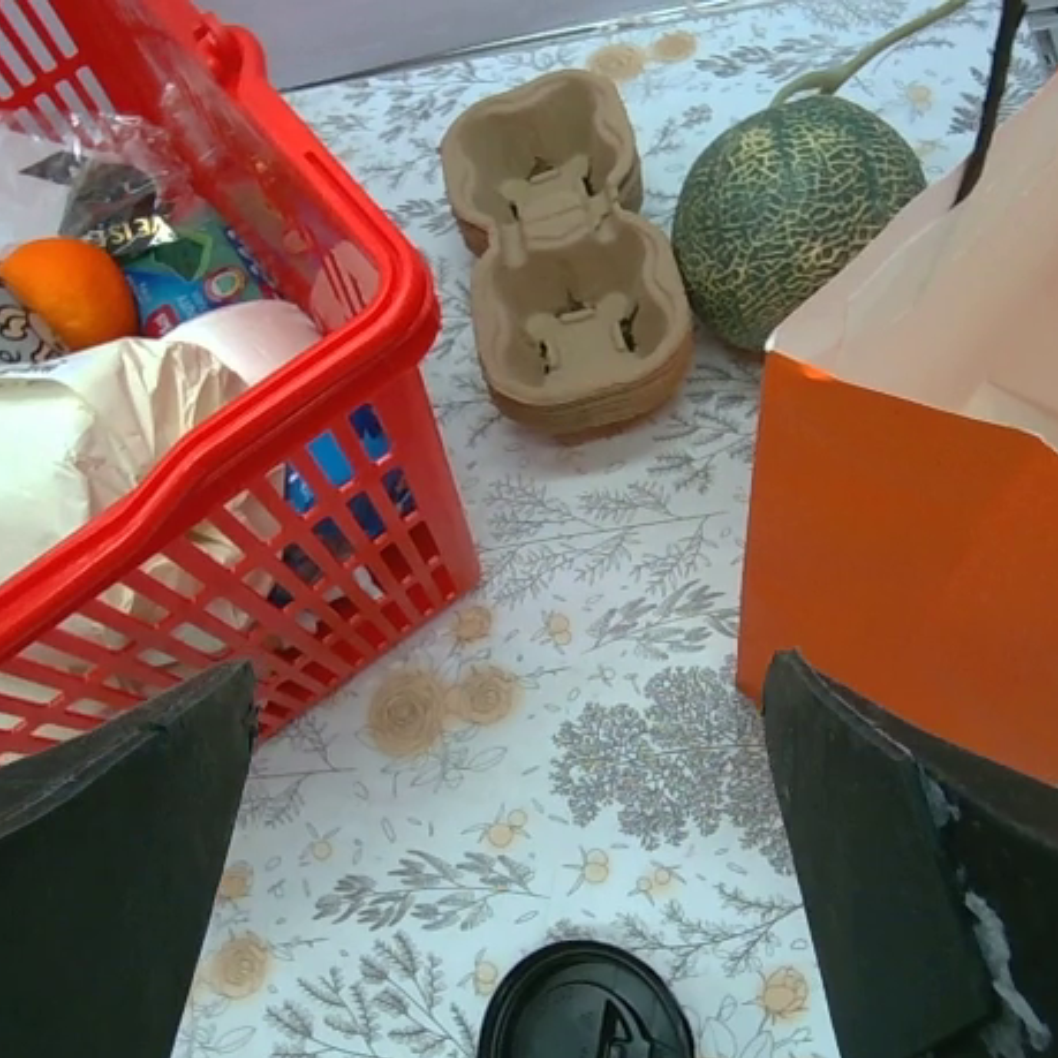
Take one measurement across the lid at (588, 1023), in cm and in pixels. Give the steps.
Real span: about 8.6 cm
Endpoints: (482, 1023), (685, 1023)
Apparent span = 685 - 482 = 203 px
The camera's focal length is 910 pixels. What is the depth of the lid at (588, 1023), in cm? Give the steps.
Distance from the camera = focal length * real span / apparent span = 910 * 8.6 / 203 = 38.6 cm
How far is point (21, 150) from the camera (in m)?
0.538
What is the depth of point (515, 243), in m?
0.475
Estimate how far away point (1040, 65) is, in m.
0.536
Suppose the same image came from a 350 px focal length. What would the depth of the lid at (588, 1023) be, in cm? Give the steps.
Distance from the camera = focal length * real span / apparent span = 350 * 8.6 / 203 = 14.8 cm
